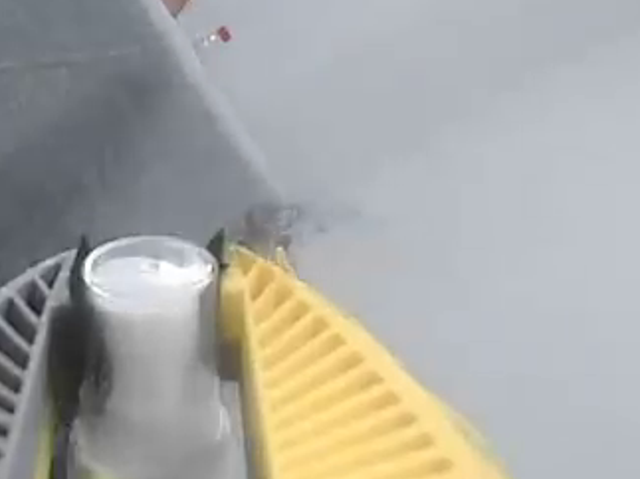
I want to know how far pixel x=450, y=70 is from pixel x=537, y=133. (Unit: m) Roughly 0.356 meters.
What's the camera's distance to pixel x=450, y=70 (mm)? Roughly 2022 millimeters.
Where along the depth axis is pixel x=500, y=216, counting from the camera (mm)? Roughly 1573 millimeters.
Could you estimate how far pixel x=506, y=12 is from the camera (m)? Roughly 2.087 meters.
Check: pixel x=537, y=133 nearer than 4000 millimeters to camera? Yes.
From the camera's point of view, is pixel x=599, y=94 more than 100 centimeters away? Yes.
